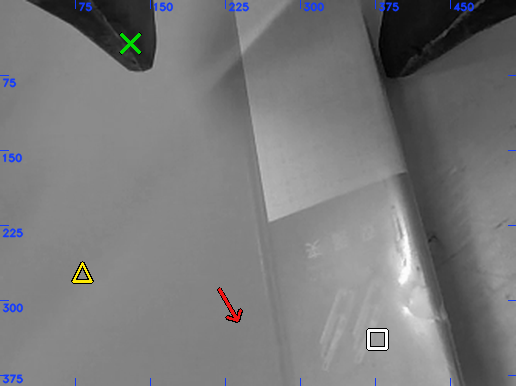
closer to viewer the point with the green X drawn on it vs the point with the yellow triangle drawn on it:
point with the green X drawn on it
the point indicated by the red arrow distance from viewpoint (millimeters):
147
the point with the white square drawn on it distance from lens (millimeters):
123
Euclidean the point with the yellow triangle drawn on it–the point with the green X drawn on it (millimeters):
93
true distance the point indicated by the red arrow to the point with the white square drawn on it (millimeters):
37
